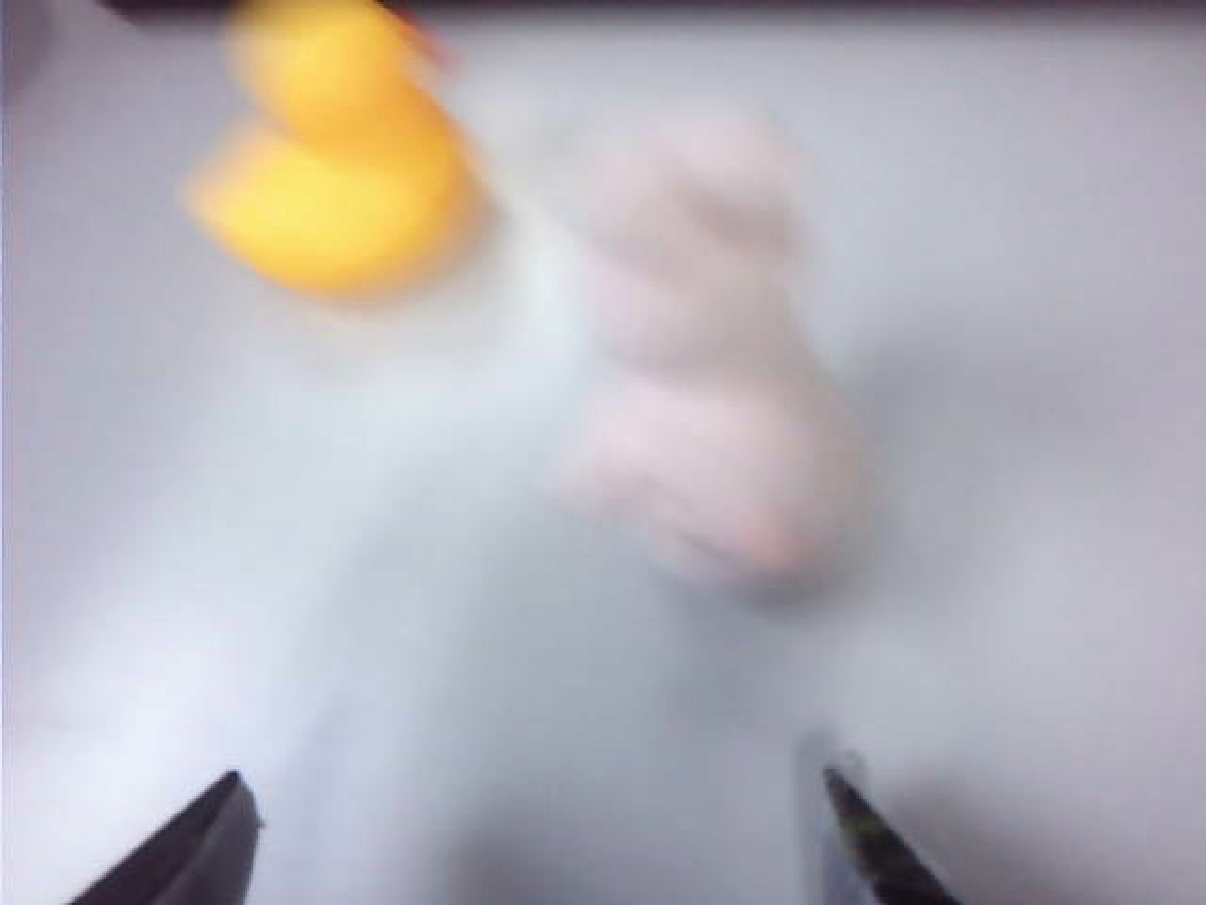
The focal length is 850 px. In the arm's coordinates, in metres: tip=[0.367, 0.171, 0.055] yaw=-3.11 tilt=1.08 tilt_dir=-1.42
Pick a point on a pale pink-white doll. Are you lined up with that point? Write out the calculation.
Pale pink-white doll: at (707, 404)
Spot straight below the gripper: (589, 812)
Offset right in the picture ≈ 0.022 m
Offset up in the picture ≈ 0.040 m
Picture right, in the arm's axes = (cos(yaw), sin(yaw)) = (cos(-3.11), sin(-3.11)) = (-1.000, -0.032)
Picture up, in the arm's axes = (-sin(yaw), cos(yaw)) = (0.032, -1.000)
Move = offset right × picture right + offset up × picture up = 0.022 × (-1.000, -0.032) + 0.040 × (0.032, -1.000) = (-0.021, -0.041) m
New position = tip + move = (0.367, 0.171) + (-0.021, -0.041) = (0.346, 0.130) m
Length of the move = √((-0.021)² + (-0.041)²) = 0.046 m
Lined up (within 0.02 m)? 0.046 ≥ 0.02, so no
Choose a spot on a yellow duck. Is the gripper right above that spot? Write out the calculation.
Yellow duck: at (330, 180)
Spot straight below the gripper: (589, 812)
Offset right in the picture ≈ -0.045 m
Offset up in the picture ≈ 0.102 m
Picture right, in the arm's axes = (cos(yaw), sin(yaw)) = (cos(-3.11), sin(-3.11)) = (-1.000, -0.032)
Picture up, in the arm's axes = (-sin(yaw), cos(yaw)) = (0.032, -1.000)
Move = offset right × picture right + offset up × picture up = -0.045 × (-1.000, -0.032) + 0.102 × (0.032, -1.000) = (0.048, -0.101) m
New position = tip + move = (0.367, 0.171) + (0.048, -0.101) = (0.415, 0.070) m
Length of the move = √(0.048² + (-0.101)²) = 0.112 m
Lined up (within 0.02 m)? 0.112 ≥ 0.02, so no
